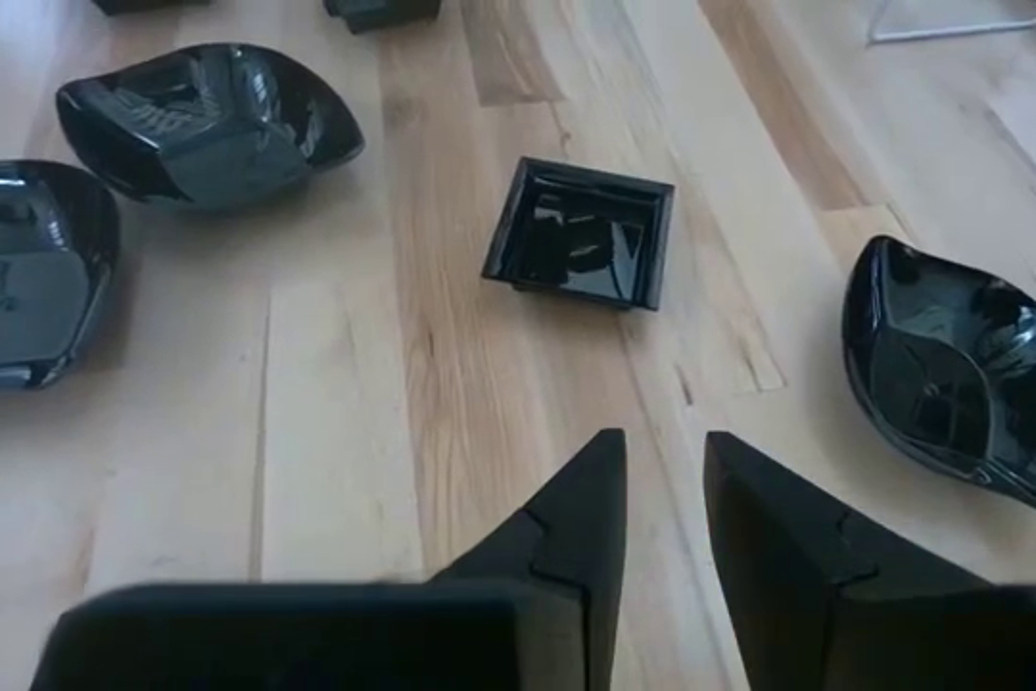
**To get the wavy-rimmed plate at [971, 375] out of the picture by the longest sideways route, do I slide it right or left?**
left

**After flipping this image so top swaps with bottom, is the wavy-rimmed plate at [971, 375] on the left or right?**
right

